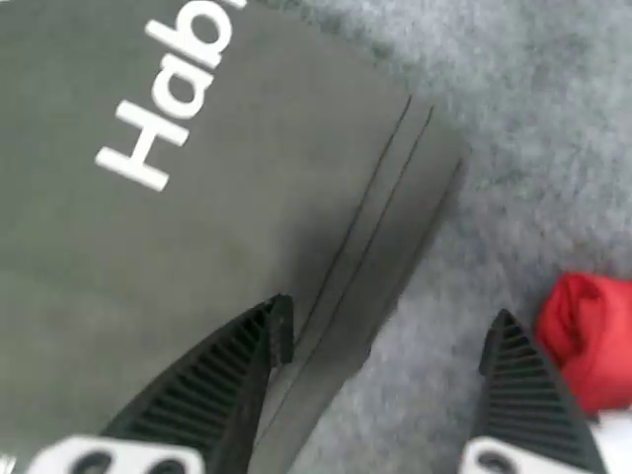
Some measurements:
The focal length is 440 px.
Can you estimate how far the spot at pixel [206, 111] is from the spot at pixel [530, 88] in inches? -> 4.2 in
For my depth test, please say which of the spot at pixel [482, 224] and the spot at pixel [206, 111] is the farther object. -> the spot at pixel [482, 224]
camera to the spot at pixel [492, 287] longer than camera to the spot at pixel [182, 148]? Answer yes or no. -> yes
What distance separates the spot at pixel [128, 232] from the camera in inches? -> 5.3 in
